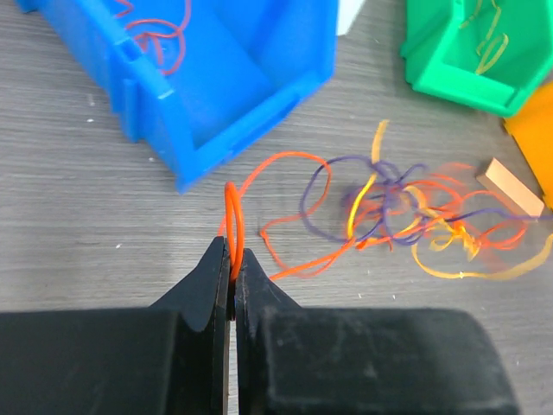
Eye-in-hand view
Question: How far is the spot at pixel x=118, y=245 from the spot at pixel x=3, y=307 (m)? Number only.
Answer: 0.084

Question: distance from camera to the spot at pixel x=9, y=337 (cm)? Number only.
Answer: 3.0

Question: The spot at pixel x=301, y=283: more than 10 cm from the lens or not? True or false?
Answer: true

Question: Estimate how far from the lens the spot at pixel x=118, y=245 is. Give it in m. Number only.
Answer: 0.268

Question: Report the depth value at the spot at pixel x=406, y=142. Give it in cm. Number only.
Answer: 38.9

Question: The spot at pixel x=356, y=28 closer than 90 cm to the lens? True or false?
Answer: true

